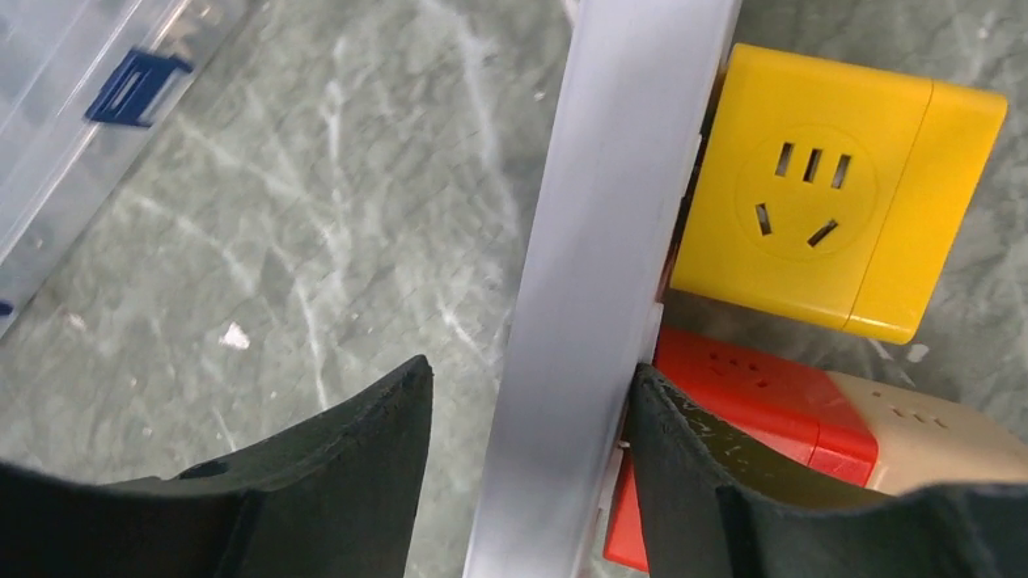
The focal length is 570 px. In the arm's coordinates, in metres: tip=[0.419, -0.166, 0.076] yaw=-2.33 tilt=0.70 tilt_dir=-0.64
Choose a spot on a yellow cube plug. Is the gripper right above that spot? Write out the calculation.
Yellow cube plug: at (850, 147)
Going straight down, the gripper lands at: (530, 368)
Offset right in the picture ≈ 0.074 m
Offset up in the picture ≈ 0.056 m
Picture right, in the arm's axes = (cos(yaw), sin(yaw)) = (cos(-2.33), sin(-2.33)) = (-0.688, -0.725)
Picture up, in the arm's axes = (-sin(yaw), cos(yaw)) = (0.725, -0.688)
Move = offset right × picture right + offset up × picture up = 0.074 × (-0.688, -0.725) + 0.056 × (0.725, -0.688) = (-0.010, -0.092) m
Goal = tip + move = (0.419, -0.166) + (-0.010, -0.092) = (0.409, -0.258) m
Distance to move = √((-0.010)² + (-0.092)²) = 0.093 m
Lined up (within 0.02 m)? 0.093 ≥ 0.02, so no
